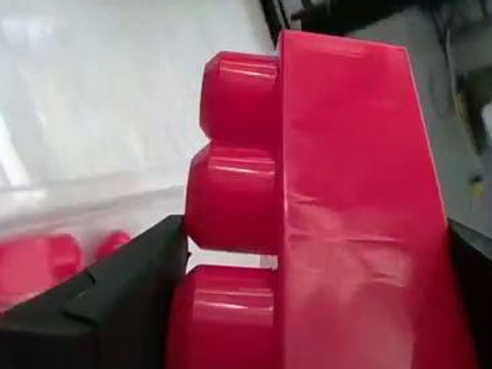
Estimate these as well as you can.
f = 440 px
Question: Could you tell me the side and height adjustment to line the gripper up with the red block at (20, 265) (centimetres)? Positive means right and down.
Answer: [-16.2, 9.3]

Question: How deep is the red block at (20, 265) relative to the fingertips, in the gripper's pointing direction (centimetres)?
Answer: 12.8

